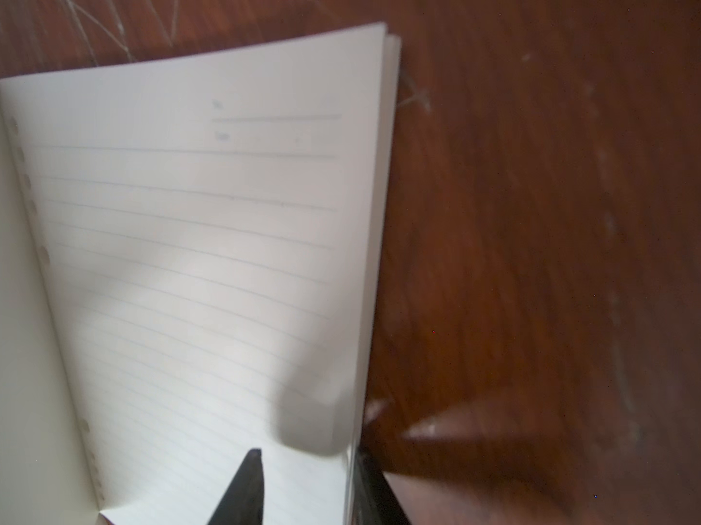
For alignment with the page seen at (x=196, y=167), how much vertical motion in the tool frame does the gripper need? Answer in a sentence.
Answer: Measured in the wrist cam image, the page seen at (x=196, y=167)'s vertical distance from the end effector's aim line is 7.5cm up.
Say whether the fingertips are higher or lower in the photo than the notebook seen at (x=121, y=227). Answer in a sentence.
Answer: In the photo, the fingertips appear lower than the notebook seen at (x=121, y=227).
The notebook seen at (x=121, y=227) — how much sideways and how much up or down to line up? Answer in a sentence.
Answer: In the wrist camera view, aligning the jaws with the notebook seen at (x=121, y=227) takes a move of 6.5cm left and 5.6cm up.
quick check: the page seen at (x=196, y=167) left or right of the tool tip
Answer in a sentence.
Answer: Relative to my fingers, the page seen at (x=196, y=167) is on my left.
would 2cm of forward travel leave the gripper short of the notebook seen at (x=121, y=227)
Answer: Yes
